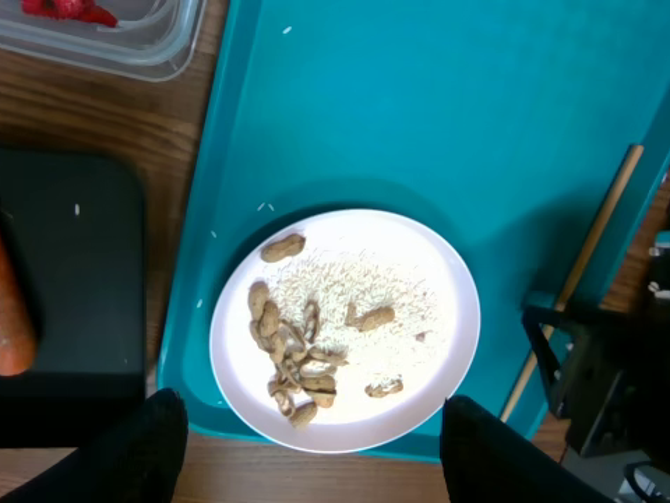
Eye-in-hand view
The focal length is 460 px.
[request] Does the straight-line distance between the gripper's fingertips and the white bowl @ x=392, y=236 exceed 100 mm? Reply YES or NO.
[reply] YES
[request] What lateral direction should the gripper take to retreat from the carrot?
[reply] right
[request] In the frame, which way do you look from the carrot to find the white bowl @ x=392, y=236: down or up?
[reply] up
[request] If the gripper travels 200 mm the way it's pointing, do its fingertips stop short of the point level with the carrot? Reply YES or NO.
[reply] NO
